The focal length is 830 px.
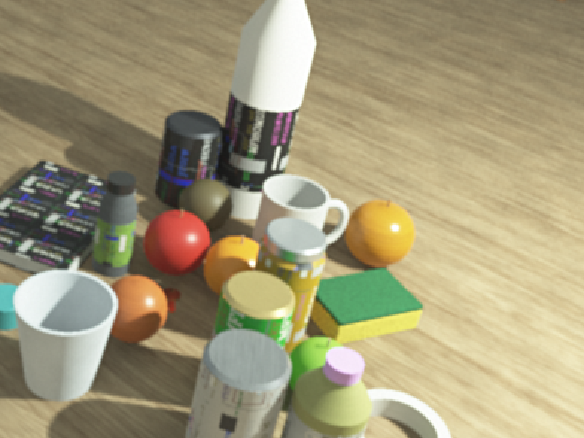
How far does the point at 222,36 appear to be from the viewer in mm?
1623

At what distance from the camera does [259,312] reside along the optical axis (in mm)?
721

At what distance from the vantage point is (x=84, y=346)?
703 millimetres

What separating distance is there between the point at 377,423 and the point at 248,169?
1.197 ft

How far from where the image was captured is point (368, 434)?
2.627 feet

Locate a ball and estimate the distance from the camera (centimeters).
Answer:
(207, 203), 98.3 centimeters

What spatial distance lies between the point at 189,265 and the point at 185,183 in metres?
0.157

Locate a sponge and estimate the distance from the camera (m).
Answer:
(364, 306), 0.916 m

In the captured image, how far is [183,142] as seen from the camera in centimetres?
100.6

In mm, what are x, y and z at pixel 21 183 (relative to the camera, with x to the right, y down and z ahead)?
(-332, -43, 995)

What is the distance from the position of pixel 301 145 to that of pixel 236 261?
0.438 metres

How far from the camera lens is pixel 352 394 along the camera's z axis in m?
0.677

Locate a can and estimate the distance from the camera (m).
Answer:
[237, 402], 0.665 m

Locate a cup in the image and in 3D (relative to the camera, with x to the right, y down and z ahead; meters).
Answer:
(63, 310), at (-0.216, 0.087, 0.770)

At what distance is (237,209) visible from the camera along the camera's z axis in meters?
1.067

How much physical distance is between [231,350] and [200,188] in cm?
34.0

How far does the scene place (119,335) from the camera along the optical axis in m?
0.802

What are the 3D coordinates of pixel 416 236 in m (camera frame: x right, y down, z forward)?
(0.162, 0.022, 1.129)
